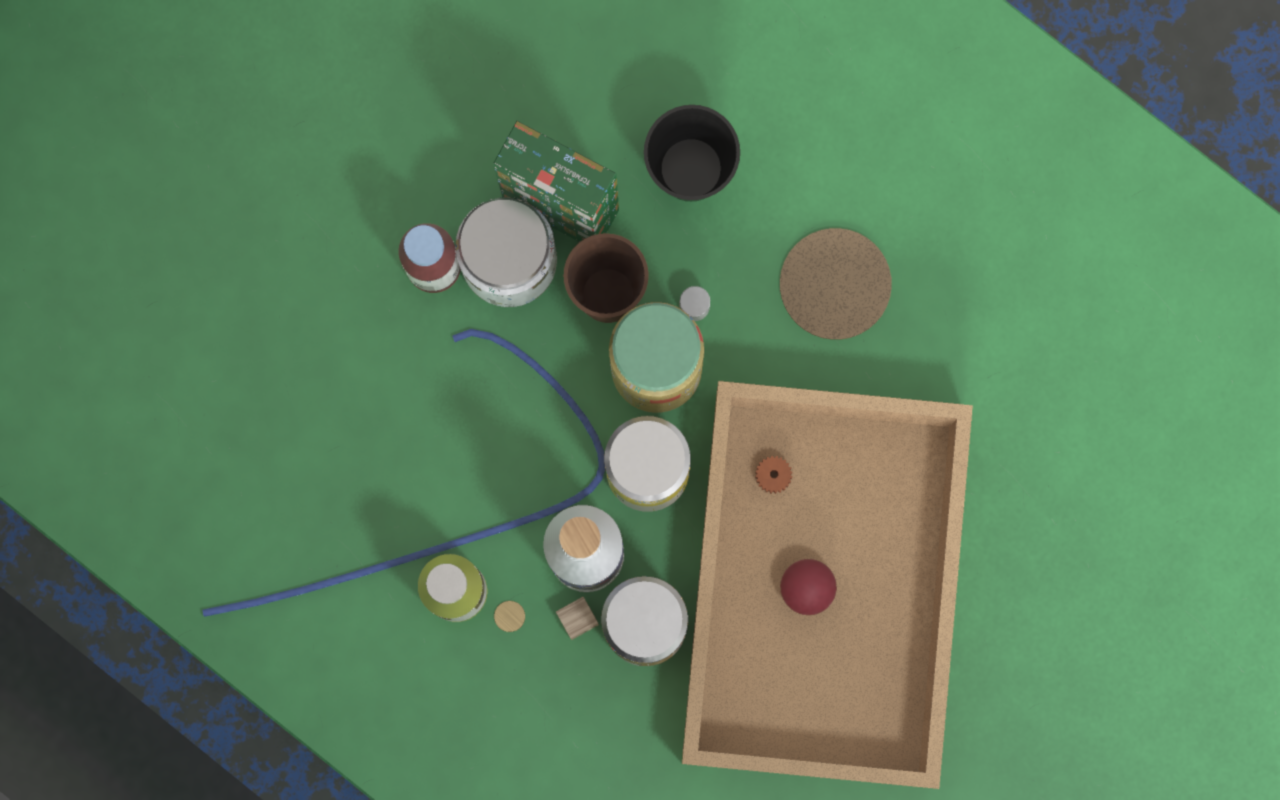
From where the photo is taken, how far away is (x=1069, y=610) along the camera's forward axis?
8.851ft

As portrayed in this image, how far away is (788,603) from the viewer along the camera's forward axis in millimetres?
2666

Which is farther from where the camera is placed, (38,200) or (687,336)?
(38,200)

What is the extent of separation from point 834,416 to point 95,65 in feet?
2.19

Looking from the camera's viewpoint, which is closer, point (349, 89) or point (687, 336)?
point (687, 336)

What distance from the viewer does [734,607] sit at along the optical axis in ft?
8.85

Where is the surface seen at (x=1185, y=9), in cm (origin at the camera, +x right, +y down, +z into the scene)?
(57.3, -41.0, 353.8)

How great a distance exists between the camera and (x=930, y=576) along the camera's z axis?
8.852 ft

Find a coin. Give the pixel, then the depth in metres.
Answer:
(509, 616), 2.698 metres

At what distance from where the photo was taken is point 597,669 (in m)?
2.69

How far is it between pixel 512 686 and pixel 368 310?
0.33 m

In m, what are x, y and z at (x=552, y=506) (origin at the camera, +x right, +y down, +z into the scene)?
(-0.070, 0.086, 2.704)

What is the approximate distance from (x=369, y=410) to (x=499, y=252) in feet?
0.61

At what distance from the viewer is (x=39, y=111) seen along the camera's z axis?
2.74 metres

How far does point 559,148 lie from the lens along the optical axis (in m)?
2.56

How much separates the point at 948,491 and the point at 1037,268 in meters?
0.21

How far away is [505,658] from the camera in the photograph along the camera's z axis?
8.846 feet
